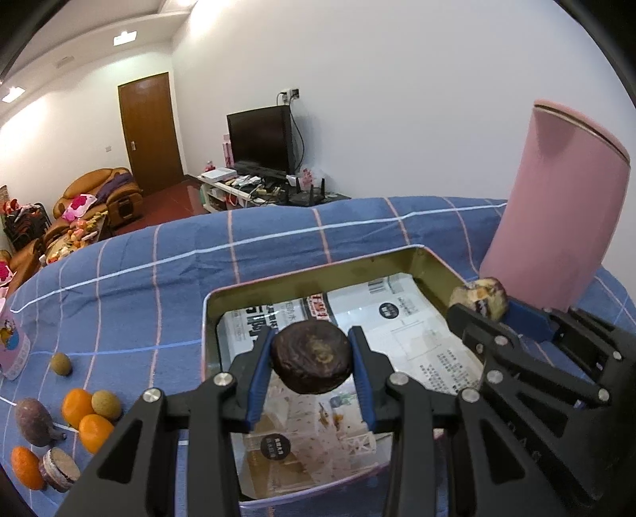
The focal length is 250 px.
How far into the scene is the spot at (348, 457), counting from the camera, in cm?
11.9 cm.
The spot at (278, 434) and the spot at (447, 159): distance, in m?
1.071 m.
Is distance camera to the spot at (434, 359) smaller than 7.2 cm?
No.
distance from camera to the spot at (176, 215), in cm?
251.1 cm.
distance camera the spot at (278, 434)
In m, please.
0.133 m.
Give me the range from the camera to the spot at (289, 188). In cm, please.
134.4 cm.
